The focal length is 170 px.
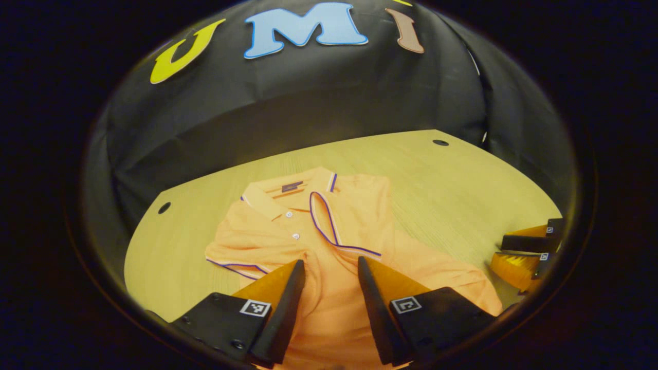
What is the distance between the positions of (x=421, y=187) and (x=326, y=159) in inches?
9.27

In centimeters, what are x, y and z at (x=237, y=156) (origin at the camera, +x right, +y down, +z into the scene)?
(-29.0, -11.8, 46.3)

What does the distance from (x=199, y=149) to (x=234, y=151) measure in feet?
0.449

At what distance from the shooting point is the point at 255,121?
1.351 ft

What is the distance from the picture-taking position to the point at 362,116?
470 millimetres

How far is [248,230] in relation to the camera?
0.698 ft

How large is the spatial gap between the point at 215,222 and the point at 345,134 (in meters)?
0.453

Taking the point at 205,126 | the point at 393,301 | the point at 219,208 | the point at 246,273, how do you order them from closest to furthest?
the point at 393,301 → the point at 246,273 → the point at 219,208 → the point at 205,126

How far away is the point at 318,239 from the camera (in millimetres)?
200

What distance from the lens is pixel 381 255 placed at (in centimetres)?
15.8

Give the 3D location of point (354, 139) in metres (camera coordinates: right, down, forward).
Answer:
(0.086, -0.182, 0.503)

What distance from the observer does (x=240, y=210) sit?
0.258 meters

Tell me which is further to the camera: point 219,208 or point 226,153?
point 226,153

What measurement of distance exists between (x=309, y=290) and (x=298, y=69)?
53.8 cm

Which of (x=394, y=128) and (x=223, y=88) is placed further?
(x=394, y=128)

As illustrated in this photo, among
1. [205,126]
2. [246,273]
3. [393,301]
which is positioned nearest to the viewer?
[393,301]

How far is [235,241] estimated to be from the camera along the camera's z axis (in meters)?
0.187

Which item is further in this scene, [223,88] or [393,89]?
[393,89]

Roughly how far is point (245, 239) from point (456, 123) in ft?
3.050

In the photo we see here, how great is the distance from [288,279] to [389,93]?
59.5 centimetres

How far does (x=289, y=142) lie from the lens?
475 millimetres

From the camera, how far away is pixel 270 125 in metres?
0.430

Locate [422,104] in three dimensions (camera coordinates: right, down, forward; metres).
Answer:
(0.368, -0.373, 0.479)
